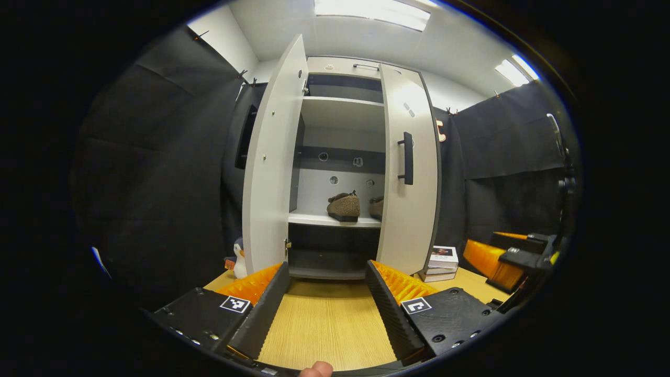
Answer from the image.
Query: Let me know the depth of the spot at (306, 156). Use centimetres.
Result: about 74.8 cm
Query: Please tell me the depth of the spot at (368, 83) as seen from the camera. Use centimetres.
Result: about 57.4 cm
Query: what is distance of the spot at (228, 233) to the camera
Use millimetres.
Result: about 857 mm
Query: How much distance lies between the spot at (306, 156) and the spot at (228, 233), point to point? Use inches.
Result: about 28.4 in
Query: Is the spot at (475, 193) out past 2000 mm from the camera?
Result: no
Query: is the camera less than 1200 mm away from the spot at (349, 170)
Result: yes
